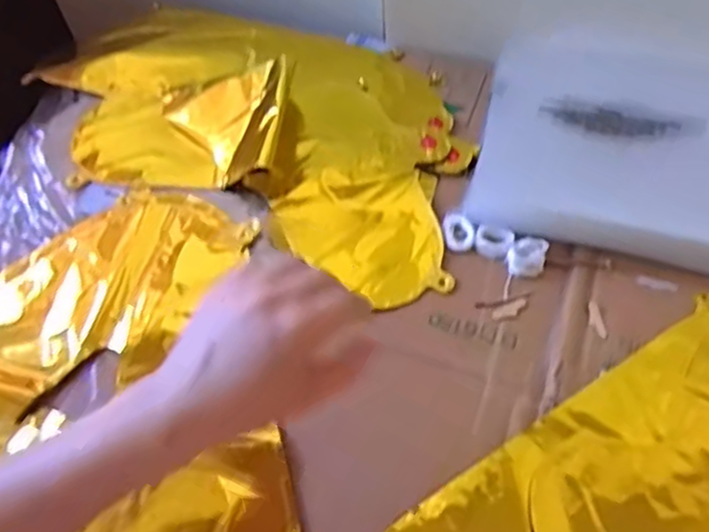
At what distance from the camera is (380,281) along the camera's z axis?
514 mm

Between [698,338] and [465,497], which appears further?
[698,338]

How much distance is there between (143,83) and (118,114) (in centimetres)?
3.9

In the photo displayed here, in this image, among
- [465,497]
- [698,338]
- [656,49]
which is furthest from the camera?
[656,49]

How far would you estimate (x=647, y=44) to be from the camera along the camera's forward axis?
0.62m

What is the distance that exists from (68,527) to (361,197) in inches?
12.49

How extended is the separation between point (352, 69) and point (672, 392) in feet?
1.30

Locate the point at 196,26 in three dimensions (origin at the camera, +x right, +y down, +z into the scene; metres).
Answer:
(-0.157, -0.240, 0.692)

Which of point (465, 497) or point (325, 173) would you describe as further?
point (325, 173)

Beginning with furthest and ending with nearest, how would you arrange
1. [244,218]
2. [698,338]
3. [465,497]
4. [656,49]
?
[656,49] > [244,218] > [698,338] > [465,497]

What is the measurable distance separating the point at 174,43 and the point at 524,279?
409mm

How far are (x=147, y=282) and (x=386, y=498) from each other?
0.24 meters

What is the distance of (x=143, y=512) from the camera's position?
44.2 centimetres

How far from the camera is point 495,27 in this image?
24.25 inches

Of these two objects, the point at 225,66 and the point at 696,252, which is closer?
the point at 696,252

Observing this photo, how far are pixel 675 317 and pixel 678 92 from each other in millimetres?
229

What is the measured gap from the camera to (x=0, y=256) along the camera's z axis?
0.57 meters

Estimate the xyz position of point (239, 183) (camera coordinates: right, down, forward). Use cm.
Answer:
(-9.4, -6.9, 57.9)

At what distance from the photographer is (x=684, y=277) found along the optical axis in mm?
514

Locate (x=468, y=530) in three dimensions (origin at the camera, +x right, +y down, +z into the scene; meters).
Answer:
(0.068, 0.155, 0.423)

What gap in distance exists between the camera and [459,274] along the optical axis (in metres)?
0.53

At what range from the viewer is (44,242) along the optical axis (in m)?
0.56

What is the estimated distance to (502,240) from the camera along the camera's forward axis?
21.01 inches
